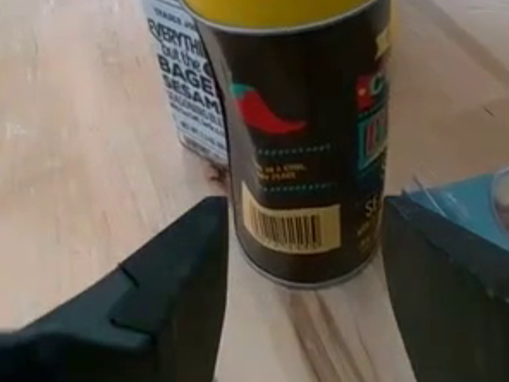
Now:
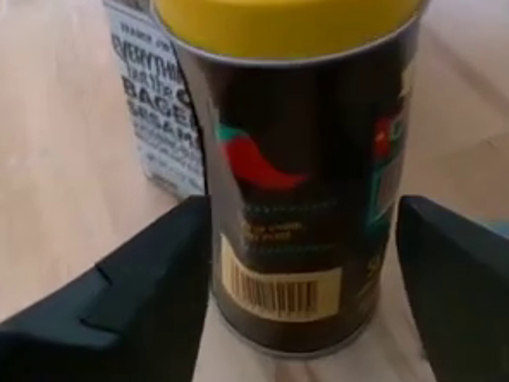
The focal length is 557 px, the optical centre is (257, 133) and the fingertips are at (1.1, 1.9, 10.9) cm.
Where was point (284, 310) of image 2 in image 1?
[294, 243]
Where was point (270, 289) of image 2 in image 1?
[282, 224]
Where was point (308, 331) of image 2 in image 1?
[316, 262]
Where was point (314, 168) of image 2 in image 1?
[311, 117]
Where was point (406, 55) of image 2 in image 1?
[380, 24]
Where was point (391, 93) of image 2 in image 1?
[369, 54]
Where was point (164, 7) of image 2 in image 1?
out of view
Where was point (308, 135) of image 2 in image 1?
[302, 88]
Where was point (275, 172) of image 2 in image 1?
[280, 121]
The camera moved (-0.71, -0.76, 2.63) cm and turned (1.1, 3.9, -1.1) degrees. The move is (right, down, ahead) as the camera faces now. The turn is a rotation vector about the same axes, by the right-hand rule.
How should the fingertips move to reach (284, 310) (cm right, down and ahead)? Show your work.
Match in image 1: (294, 243)
Lens distortion: small
Corrected for the turn = (294, 243) rotated by (-1.1, -3.9, 1.1) degrees = (254, 254)
Parallax in y = 254 − 310 = -56 px
Pixels from centre = 254 − 133 = 121 px
Depth = (focal length × move down − pixels from centre × move ahead) / parallax = (557 × (-0.76) − 121 × 2.63) / (-56) = (-423.32 − 318.23) / (-56) = -741.55 / (-56) = 13.2 cm
Right of the camera = (x − centre x) × depth / focal length = (284 − 257) × 13.2 / 557 = 0.6 cm
Down from the camera = (y − centre y) × depth / focal length = (310 − 133) × 13.2 / 557 = 4.2 cm
Offset = (right, down, depth) − fingertips = (0.6, 4.2, 13.2) − (1.1, 1.9, 10.9) = (-0.5, 2.3, 2.3) cm
Is that point where the fingertips would close? no
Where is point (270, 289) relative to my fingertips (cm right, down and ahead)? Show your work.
Match in image 1: (282, 224)
Lens distortion: small
Corrected for the turn = (282, 224) rotated by (-1.1, -3.9, 1.1) degrees = (242, 235)
Parallax in y = 235 − 289 = -54 px
Pixels from centre = 235 − 133 = 102 px
Depth = (focal length × move down − pixels from centre × move ahead) / parallax = (557 × (-0.76) − 102 × 2.63) / (-54) = (-423.32 − 268.26) / (-54) = -691.58 / (-54) = 12.8 cm
Right of the camera = (x − centre x) × depth / focal length = (270 − 257) × 12.8 / 557 = 0.3 cm
Down from the camera = (y − centre y) × depth / focal length = (289 − 133) × 12.8 / 557 = 3.6 cm
Offset = (right, down, depth) − fingertips = (0.3, 3.6, 12.8) − (1.1, 1.9, 10.9) = (-0.8, 1.7, 1.9) cm
Is that point where the fingertips would close? no
